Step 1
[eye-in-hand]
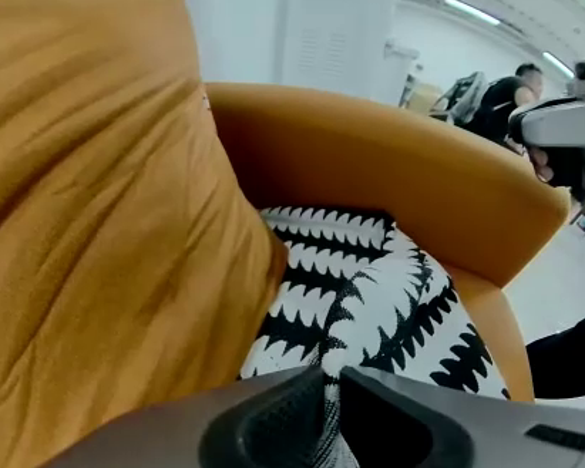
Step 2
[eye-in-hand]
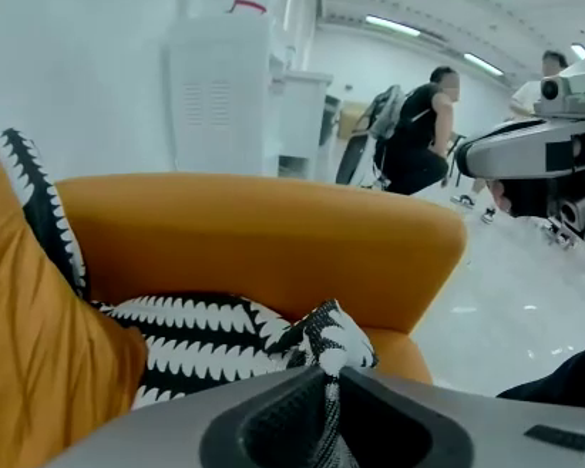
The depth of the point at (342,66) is 365.1 cm.
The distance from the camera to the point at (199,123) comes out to 58.2 cm.
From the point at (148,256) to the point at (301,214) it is 20.6 cm.
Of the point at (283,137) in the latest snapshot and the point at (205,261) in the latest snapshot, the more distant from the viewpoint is the point at (283,137) in the latest snapshot.
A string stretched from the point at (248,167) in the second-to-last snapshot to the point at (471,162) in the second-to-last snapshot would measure 30.2 cm.
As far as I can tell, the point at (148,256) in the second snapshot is 26.0 cm from the camera.
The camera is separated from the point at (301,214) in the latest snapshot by 22.3 cm.
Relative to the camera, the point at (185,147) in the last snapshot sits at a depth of 62.7 cm.
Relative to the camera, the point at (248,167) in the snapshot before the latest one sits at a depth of 31.7 cm.
